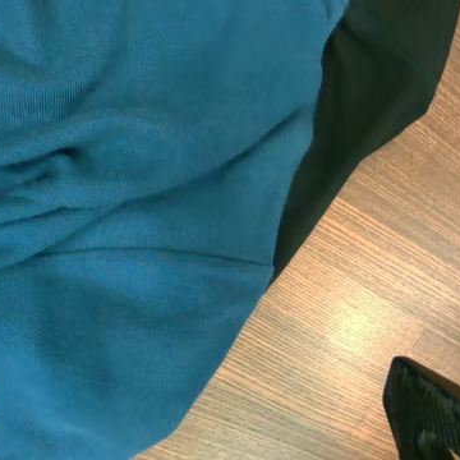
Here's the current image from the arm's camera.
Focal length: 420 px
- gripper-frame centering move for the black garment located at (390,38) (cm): right: 11, then up: 7
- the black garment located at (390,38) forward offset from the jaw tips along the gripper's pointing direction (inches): 7
